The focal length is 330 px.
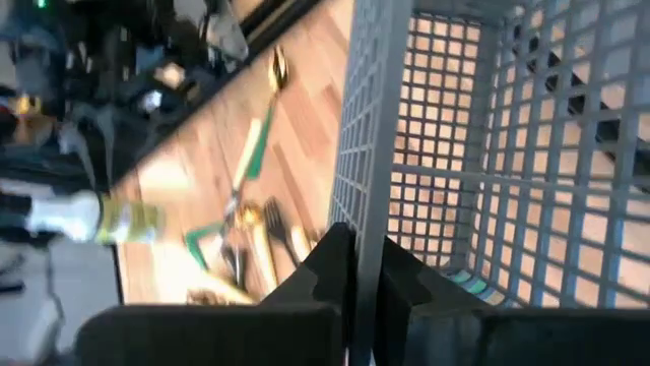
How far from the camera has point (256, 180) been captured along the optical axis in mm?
505

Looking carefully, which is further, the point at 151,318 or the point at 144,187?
the point at 144,187

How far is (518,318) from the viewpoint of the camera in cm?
3.5

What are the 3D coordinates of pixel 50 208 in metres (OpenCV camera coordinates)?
(-0.385, 0.040, 0.461)

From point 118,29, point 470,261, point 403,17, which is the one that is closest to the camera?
point 403,17

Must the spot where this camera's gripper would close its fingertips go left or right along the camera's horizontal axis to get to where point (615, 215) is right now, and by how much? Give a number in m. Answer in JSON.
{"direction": "right", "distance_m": 0.105}

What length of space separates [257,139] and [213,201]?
126 mm

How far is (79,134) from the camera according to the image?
368 millimetres

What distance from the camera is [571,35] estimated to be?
15.3cm

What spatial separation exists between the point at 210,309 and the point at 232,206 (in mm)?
501

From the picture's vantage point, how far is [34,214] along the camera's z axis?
44.8 cm

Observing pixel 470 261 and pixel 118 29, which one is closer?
pixel 470 261

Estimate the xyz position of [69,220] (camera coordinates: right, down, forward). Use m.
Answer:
(-0.374, 0.058, 0.482)

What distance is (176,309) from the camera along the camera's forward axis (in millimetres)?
35

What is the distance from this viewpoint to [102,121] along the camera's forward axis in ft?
1.168

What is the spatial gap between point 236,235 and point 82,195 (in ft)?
0.791

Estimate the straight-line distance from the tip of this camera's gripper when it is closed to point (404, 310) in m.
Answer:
0.049

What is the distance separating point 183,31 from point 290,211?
32.0 centimetres

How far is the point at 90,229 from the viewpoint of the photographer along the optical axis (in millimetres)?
498

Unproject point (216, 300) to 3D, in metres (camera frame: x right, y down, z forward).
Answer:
(-0.157, 0.176, 0.485)

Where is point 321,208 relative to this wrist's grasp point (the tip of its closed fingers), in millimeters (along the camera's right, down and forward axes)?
(-13, 19, 328)

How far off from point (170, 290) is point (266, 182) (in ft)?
0.838

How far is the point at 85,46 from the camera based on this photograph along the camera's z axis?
1.237ft

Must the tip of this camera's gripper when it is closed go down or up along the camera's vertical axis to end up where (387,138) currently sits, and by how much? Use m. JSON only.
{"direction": "up", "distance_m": 0.028}

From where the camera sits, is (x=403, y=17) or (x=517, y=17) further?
(x=517, y=17)

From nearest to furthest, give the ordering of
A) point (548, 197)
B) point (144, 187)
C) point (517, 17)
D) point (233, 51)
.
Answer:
point (548, 197) < point (517, 17) < point (233, 51) < point (144, 187)

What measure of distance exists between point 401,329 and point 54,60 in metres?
0.432
